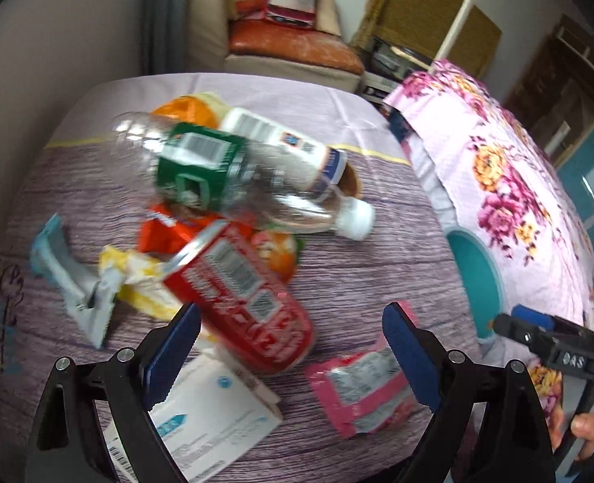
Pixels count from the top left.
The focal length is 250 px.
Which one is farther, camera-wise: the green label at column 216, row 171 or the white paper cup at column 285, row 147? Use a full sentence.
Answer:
Depth comparison of the green label at column 216, row 171 and the white paper cup at column 285, row 147: the farther is the white paper cup.
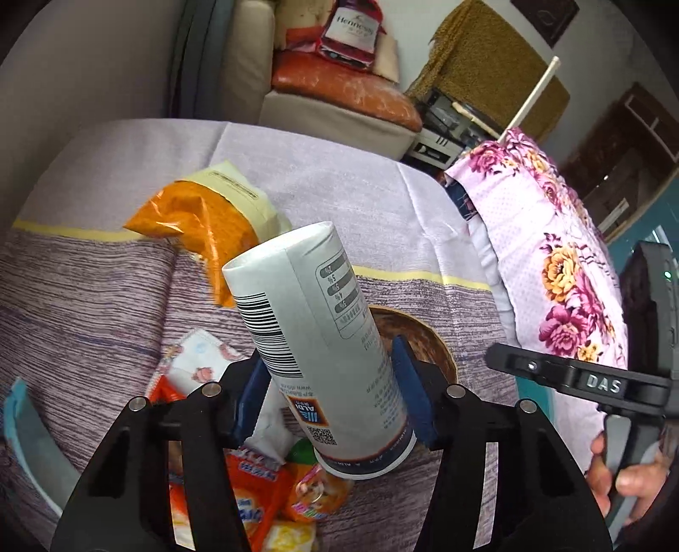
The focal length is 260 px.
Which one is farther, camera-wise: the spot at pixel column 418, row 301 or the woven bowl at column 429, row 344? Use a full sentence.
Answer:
Depth comparison of the spot at pixel column 418, row 301 and the woven bowl at column 429, row 344: the farther is the spot at pixel column 418, row 301.
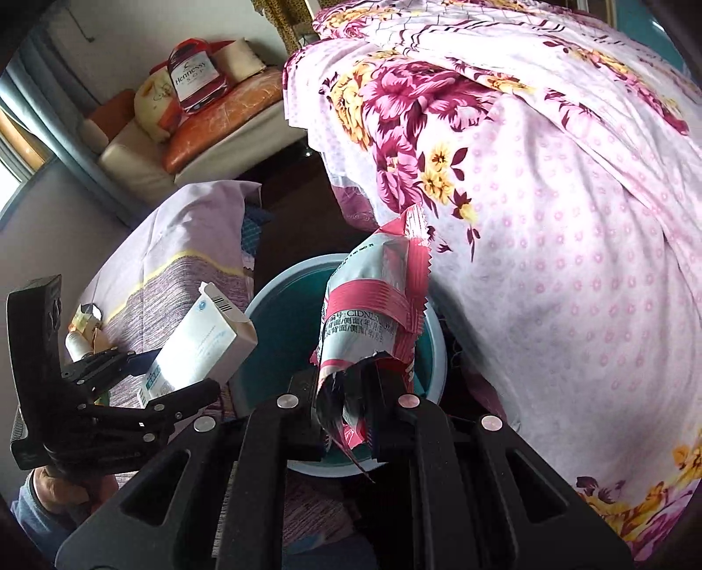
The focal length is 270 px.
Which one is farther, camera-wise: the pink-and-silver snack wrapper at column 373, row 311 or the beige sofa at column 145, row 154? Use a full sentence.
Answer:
Depth comparison of the pink-and-silver snack wrapper at column 373, row 311 and the beige sofa at column 145, row 154: the farther is the beige sofa.
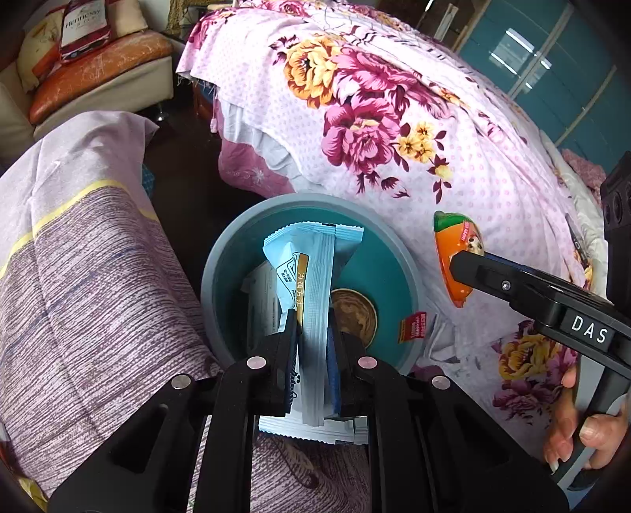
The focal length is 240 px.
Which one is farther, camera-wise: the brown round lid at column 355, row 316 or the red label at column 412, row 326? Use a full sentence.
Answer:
Depth comparison of the brown round lid at column 355, row 316 and the red label at column 412, row 326: the farther is the brown round lid.
